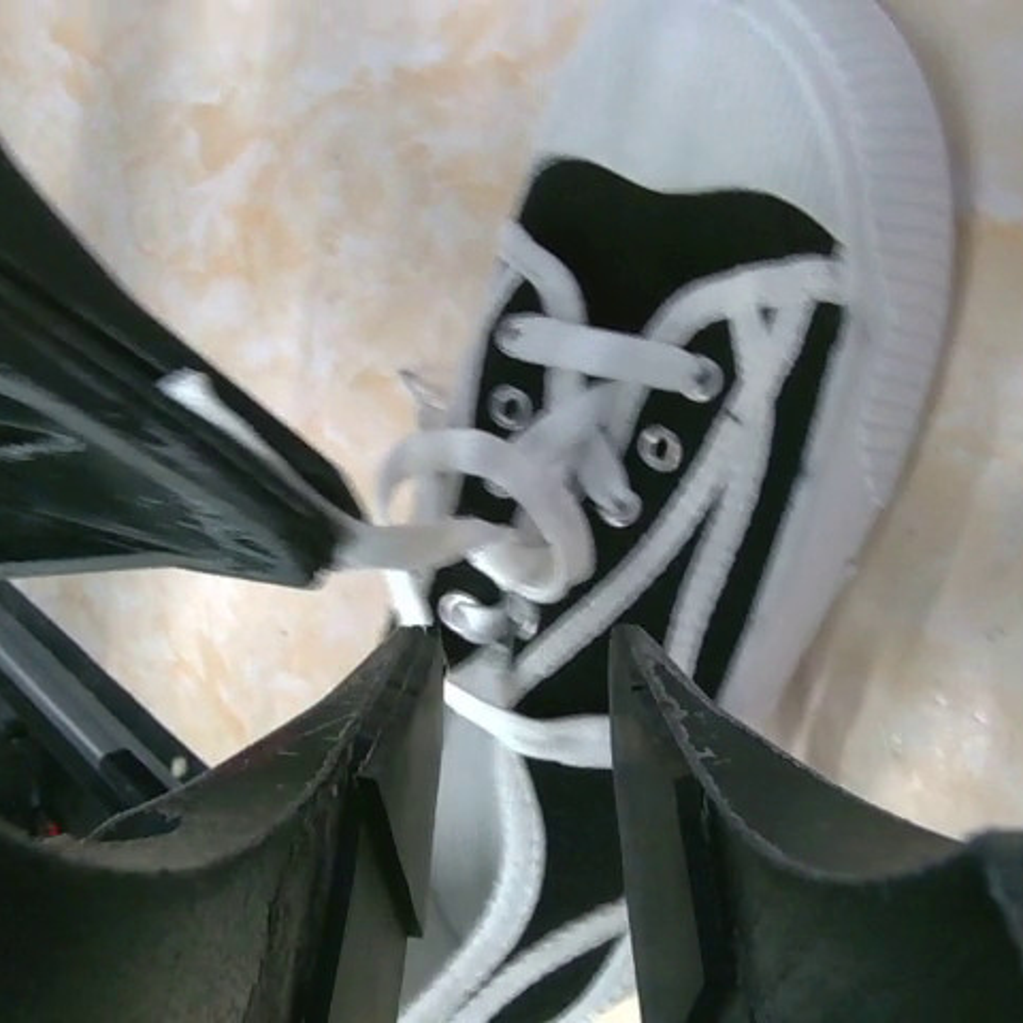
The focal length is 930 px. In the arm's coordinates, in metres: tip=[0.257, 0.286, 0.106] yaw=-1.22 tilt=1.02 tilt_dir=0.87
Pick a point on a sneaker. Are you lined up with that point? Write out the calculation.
Sneaker: at (659, 448)
Going straight down, the gripper lands at: (762, 595)
Error right in the image: about -0.002 m
Error up in the image: about 0.033 m
Image right, in the arm's axes = (cos(yaw), sin(yaw)) = (cos(-1.22), sin(-1.22)) = (0.344, -0.939)
Image up, in the arm's axes = (-sin(yaw), cos(yaw)) = (0.939, 0.344)
Move = error right * image right + error up * image up = -0.002 * (0.344, -0.939) + 0.033 * (0.939, 0.344) = (0.030, 0.013) m
New position = tip + move = (0.257, 0.286) + (0.030, 0.013) = (0.287, 0.299) m
Length of the move = sqrt(0.030^2 + 0.013^2) = 0.033 m
Lined up (within 0.02 m)? 0.033 >= 0.02, so no
